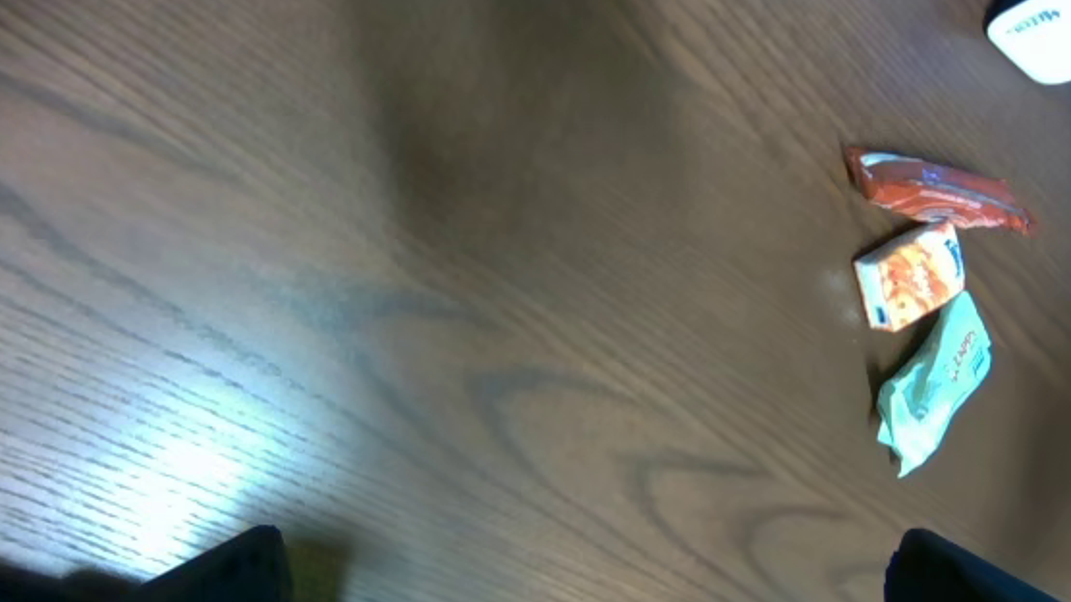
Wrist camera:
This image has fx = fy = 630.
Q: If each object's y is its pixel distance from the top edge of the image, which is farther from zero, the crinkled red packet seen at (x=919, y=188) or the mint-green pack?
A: the mint-green pack
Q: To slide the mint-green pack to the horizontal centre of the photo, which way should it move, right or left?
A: left
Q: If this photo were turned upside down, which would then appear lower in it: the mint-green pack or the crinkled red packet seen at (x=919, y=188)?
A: the crinkled red packet
